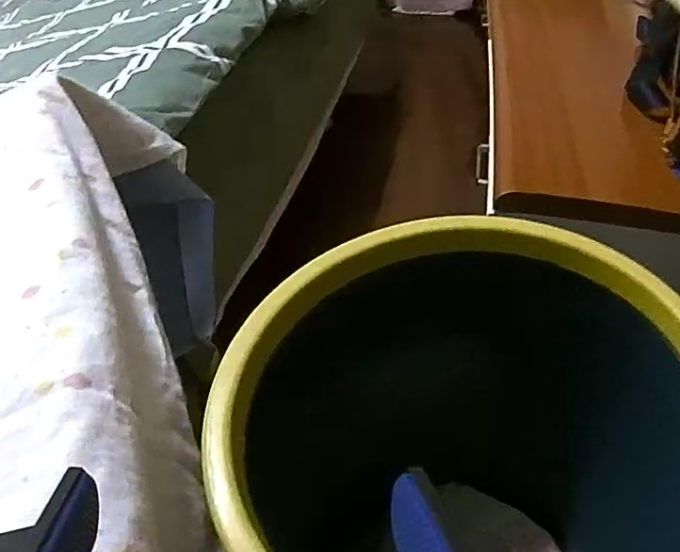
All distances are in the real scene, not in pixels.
Distance (the point at x=570, y=190, the point at x=623, y=518):
346mm
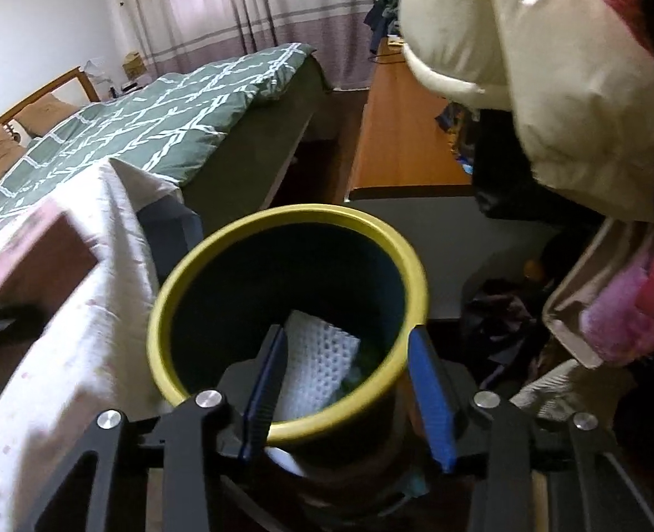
Distance (the point at x=586, y=333, the point at x=382, y=74):
1160mm
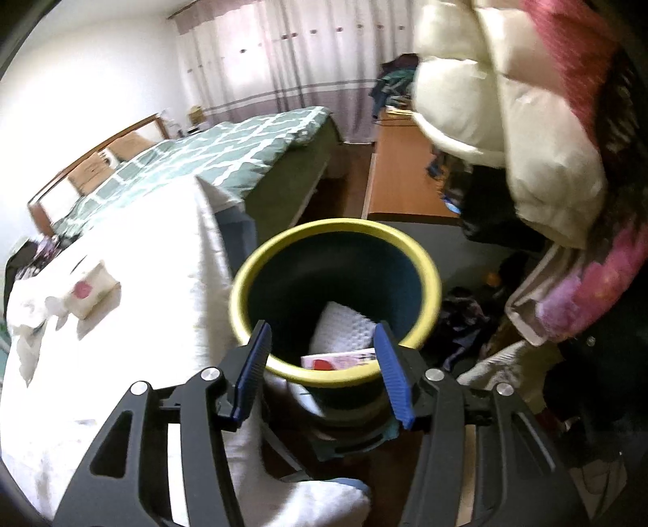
Distance (the flat pink-and-white wrapper @ x=340, y=361, the yellow-rimmed bin @ x=429, y=284):
164mm
